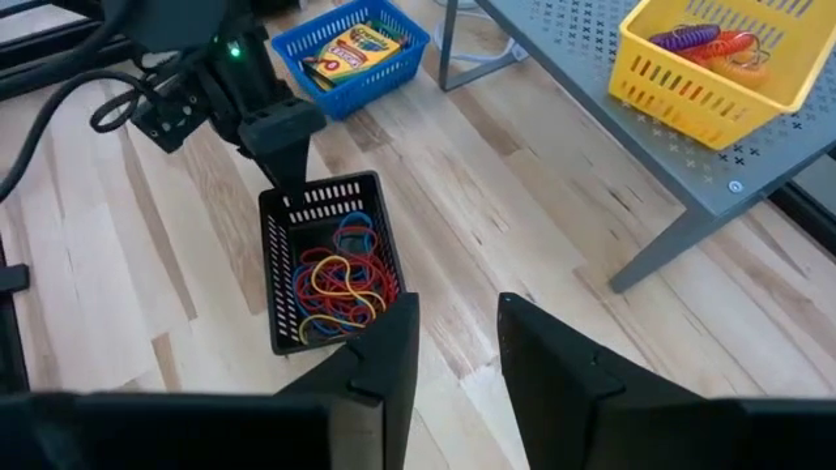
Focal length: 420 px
How far does the yellow bin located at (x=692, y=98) lie from the point of view of this shot? In inches, please.
=> 10.8 inches.
Is the yellow bin left or right of the robot hand?
=> Right.
